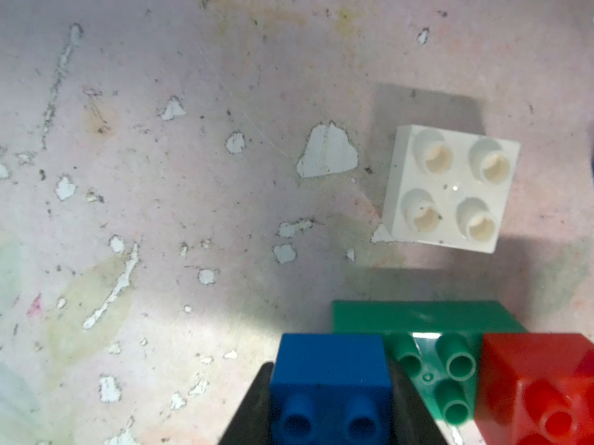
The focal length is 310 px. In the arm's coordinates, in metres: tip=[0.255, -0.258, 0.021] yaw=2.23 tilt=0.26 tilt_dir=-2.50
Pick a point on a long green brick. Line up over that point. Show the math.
Long green brick: pixel (423, 315)
Where the gripper would land: (331, 365)
Offset right in the picture ~ 0.029 m
Offset up in the picture ~ 0.013 m
Picture right, in the arm's axes = (cos(yaw), sin(yaw)) = (cos(2.23), sin(2.23)) = (-0.612, 0.790)
Picture up, in the arm's axes = (-sin(yaw), cos(yaw)) = (-0.790, -0.612)
Move = offset right * picture right + offset up * picture up = 0.029 * (-0.612, 0.790) + 0.013 * (-0.790, -0.612) = (-0.028, 0.015) m
New position = tip + move = (0.255, -0.258) + (-0.028, 0.015) = (0.227, -0.243) m
Distance to move = sqrt((-0.028)**2 + 0.015**2) = 0.032 m
Lined up before the move (within 0.02 m)? 0.032 >= 0.02, so no
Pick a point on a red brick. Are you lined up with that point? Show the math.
Red brick: pixel (556, 386)
Where the gripper would land: (331, 365)
Offset right in the picture ~ 0.056 m
Offset up in the picture ~ 0.009 m (as if seen from straight overhead; perspective puts the point's pixel below the landing spot)
Picture right, in the arm's axes = (cos(yaw), sin(yaw)) = (cos(2.23), sin(2.23)) = (-0.612, 0.790)
Picture up, in the arm's axes = (-sin(yaw), cos(yaw)) = (-0.790, -0.612)
Move = offset right * picture right + offset up * picture up = 0.056 * (-0.612, 0.790) + 0.009 * (-0.790, -0.612) = (-0.041, 0.039) m
New position = tip + move = (0.255, -0.258) + (-0.041, 0.039) = (0.214, -0.219) m
Distance to move = sqrt((-0.041)**2 + 0.039**2) = 0.057 m
Lined up (within 0.02 m)? 0.057 >= 0.02, so no
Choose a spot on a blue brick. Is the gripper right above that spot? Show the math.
Blue brick: pixel (332, 381)
Where the gripper would land: (331, 365)
Offset right in the picture ~ 0.000 m
Offset up in the picture ~ 0.013 m (as if seen from straight overhead; perspective puts the point's pixel below the landing spot)
Picture right, in the arm's axes = (cos(yaw), sin(yaw)) = (cos(2.23), sin(2.23)) = (-0.612, 0.790)
Picture up, in the arm's axes = (-sin(yaw), cos(yaw)) = (-0.790, -0.612)
Move = offset right * picture right + offset up * picture up = 0.000 * (-0.612, 0.790) + 0.013 * (-0.790, -0.612) = (-0.010, -0.008) m
New position = tip + move = (0.255, -0.258) + (-0.010, -0.008) = (0.245, -0.266) m
Distance to move = sqrt((-0.010)**2 + (-0.008)**2) = 0.013 m
Lined up (within 0.02 m)? 0.013 < 0.02, so yes
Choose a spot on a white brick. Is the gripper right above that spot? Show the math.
White brick: pixel (452, 188)
Where the gripper would land: (331, 365)
Offset right in the picture ~ 0.033 m
Offset up in the picture ~ 0.053 m
Picture right, in the arm's axes = (cos(yaw), sin(yaw)) = (cos(2.23), sin(2.23)) = (-0.612, 0.790)
Picture up, in the arm's axes = (-sin(yaw), cos(yaw)) = (-0.790, -0.612)
Move = offset right * picture right + offset up * picture up = 0.033 * (-0.612, 0.790) + 0.053 * (-0.790, -0.612) = (-0.062, -0.006) m
New position = tip + move = (0.255, -0.258) + (-0.062, -0.006) = (0.193, -0.264) m
Distance to move = sqrt((-0.062)**2 + (-0.006)**2) = 0.062 m
Lined up (within 0.02 m)? 0.062 >= 0.02, so no
